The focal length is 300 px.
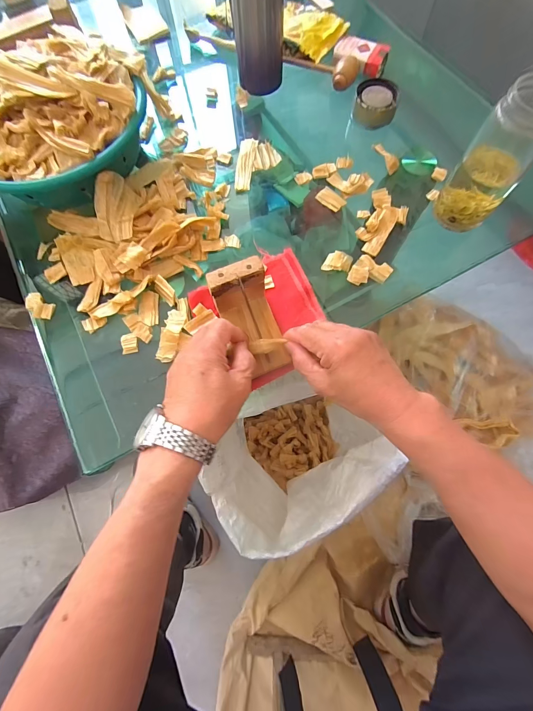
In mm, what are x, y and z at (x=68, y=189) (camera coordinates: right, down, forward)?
(-262, -221, 398)

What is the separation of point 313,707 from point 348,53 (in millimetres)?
1160

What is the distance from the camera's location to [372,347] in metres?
0.290

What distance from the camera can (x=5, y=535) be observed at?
0.695 m

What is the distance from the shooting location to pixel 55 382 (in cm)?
38.3

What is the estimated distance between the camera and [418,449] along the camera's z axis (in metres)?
0.270

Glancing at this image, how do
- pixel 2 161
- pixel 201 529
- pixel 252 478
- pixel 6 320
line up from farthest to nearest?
pixel 6 320, pixel 201 529, pixel 252 478, pixel 2 161

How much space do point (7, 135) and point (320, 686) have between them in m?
1.034

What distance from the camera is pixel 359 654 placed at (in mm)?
477

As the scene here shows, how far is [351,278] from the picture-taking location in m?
0.397

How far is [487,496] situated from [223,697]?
68.2cm

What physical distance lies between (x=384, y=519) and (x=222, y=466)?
423mm

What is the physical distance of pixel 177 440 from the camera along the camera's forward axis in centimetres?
24.1

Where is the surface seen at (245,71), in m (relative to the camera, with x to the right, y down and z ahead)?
(-0.034, -0.459, 0.480)

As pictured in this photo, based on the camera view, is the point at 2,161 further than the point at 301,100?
No

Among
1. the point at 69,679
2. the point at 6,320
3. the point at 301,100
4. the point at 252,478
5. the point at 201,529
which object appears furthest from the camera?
the point at 301,100

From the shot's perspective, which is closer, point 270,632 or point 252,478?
point 252,478

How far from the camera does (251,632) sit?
61.7 cm

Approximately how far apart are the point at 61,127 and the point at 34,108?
5.0 cm

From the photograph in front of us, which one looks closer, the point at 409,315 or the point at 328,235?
the point at 328,235

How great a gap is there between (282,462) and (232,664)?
400 millimetres

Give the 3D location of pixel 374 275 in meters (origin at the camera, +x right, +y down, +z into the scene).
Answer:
(0.141, -0.105, 0.396)

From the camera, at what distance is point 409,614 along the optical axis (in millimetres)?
545
